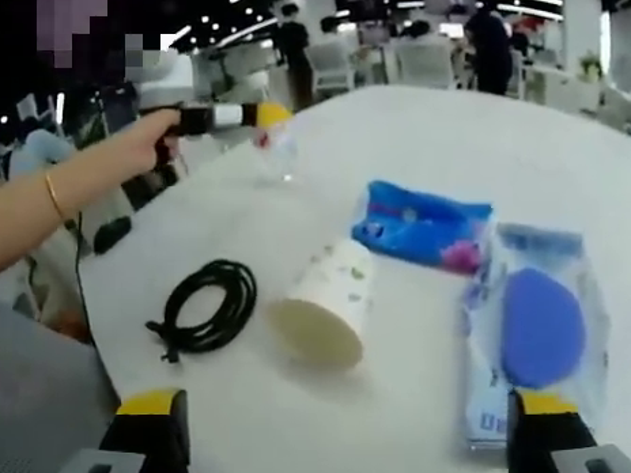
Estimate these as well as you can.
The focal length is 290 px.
Compare the blue packet seen at (412, 226) with the paper cup seen at (321, 314): which one is closer to the camera?
1) the blue packet
2) the paper cup
2
I'm curious how long the paper cup seen at (321, 314) is.
1) 49 millimeters
2) 84 millimeters
2
